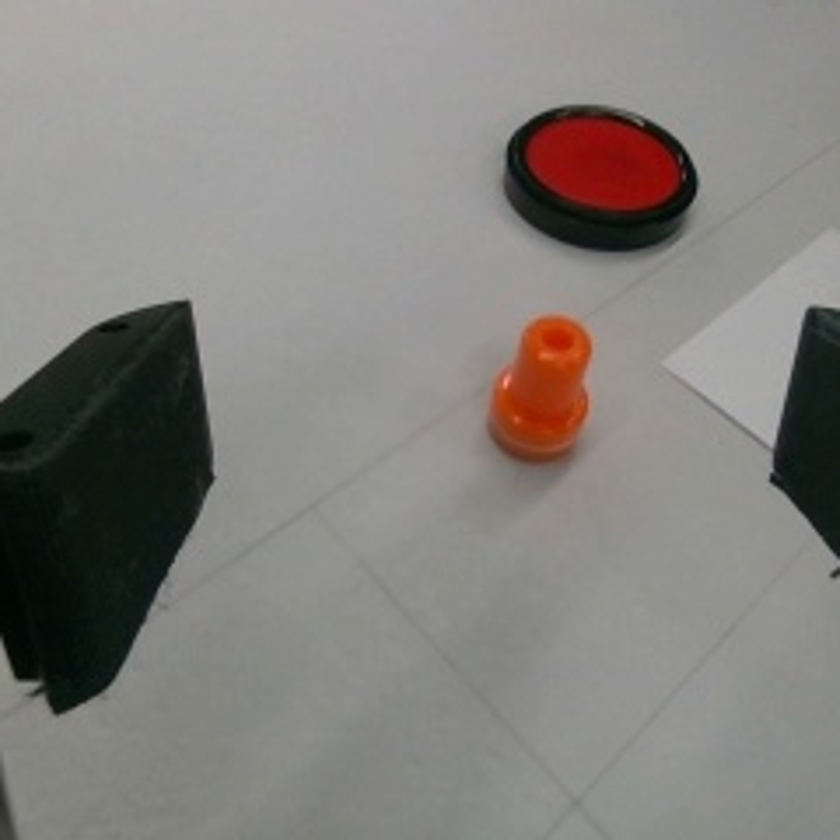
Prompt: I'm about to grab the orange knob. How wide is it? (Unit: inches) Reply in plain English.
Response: From the image, the width of the orange knob is estimated at 0.9 in.

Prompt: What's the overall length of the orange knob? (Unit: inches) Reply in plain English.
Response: Lengthwise, the orange knob comes in at around 1.5 in.

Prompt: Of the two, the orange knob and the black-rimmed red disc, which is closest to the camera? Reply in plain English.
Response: Comparing how far the orange knob and the black-rimmed red disc are from the camera, the nearer is the orange knob.

